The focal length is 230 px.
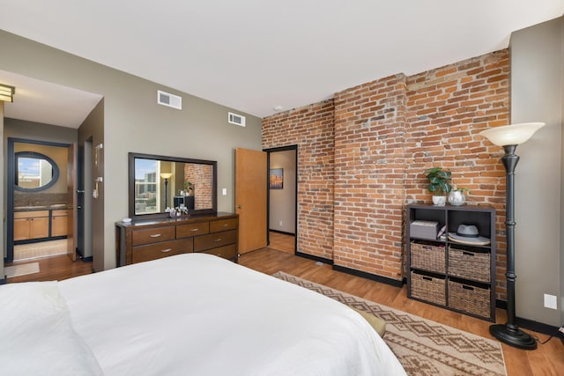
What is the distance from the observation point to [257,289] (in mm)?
1331

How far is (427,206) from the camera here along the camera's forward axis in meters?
2.60

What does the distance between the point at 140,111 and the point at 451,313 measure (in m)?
4.48

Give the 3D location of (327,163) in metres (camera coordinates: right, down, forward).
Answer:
(0.79, -0.43, 4.04)

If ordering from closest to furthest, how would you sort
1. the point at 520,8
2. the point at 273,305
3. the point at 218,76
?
the point at 273,305
the point at 520,8
the point at 218,76

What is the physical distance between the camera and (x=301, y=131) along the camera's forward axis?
4.39 metres

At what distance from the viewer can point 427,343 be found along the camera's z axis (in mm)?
1942

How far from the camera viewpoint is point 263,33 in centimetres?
226

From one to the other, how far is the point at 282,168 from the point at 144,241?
4143mm

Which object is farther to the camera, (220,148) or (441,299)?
(220,148)

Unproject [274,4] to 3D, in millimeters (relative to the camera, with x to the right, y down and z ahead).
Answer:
(-61, -1503, 1905)

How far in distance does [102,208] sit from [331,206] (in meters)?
3.32

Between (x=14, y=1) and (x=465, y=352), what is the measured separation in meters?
4.61

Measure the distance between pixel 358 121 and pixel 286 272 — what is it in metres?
2.49

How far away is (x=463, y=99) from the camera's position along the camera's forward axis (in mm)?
2752

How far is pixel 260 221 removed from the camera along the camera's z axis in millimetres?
4832

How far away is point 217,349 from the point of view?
0.84 m

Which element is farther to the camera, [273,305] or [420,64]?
[420,64]

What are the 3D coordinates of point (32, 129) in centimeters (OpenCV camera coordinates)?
(-442, -104, 411)

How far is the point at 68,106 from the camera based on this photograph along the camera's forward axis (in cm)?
329

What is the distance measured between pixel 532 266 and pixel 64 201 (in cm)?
852

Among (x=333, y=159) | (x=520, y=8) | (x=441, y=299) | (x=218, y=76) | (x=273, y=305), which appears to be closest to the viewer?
(x=273, y=305)

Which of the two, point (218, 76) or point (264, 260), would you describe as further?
point (264, 260)
